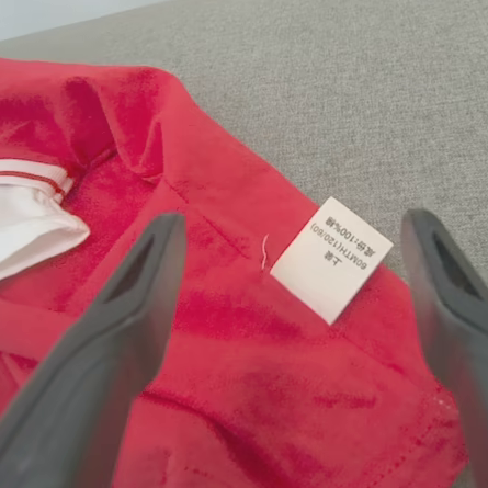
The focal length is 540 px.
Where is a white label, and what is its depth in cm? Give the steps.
Pixel: (338, 250)
Edge pixels: (299, 299), (361, 219)
Size in the image = √((361 − 299)² + (299 − 219)²) = 101 px
Real size ≈ 3.2 cm
Depth = focal length × real size / size in the image = 540 × 3.2 / 101 = 17.1 cm
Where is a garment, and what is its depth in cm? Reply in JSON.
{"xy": [294, 444], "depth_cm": 13.8}
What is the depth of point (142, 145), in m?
0.24
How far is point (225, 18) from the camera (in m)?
0.37
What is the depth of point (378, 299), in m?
0.17
